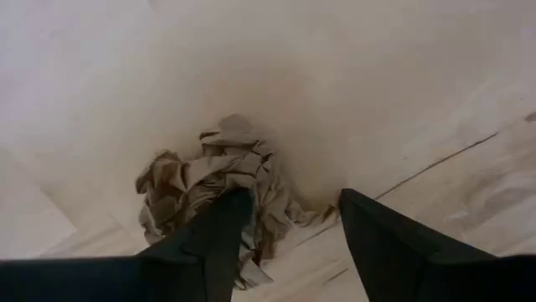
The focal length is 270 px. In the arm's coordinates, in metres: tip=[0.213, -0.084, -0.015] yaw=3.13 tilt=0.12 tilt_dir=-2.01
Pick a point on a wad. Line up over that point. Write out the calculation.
Wad: at (223, 181)
Where the gripper would land: (295, 201)
Error right in the image ≈ -0.027 m
Error up in the image ≈ 0.013 m
Image right, in the arm's axes = (cos(yaw), sin(yaw)) = (cos(3.13), sin(3.13)) = (-1.000, 0.012)
Image up, in the arm's axes = (-sin(yaw), cos(yaw)) = (-0.012, -1.000)
Move = error right × image right + error up × image up = -0.027 × (-1.000, 0.012) + 0.013 × (-0.012, -1.000) = (0.027, -0.013) m
Goal = tip + move = (0.213, -0.084) + (0.027, -0.013) = (0.240, -0.097) m
Distance to move = √(0.027² + (-0.013)²) = 0.030 m
Lined up before moving (within 0.02 m)? 0.030 ≥ 0.02, so no
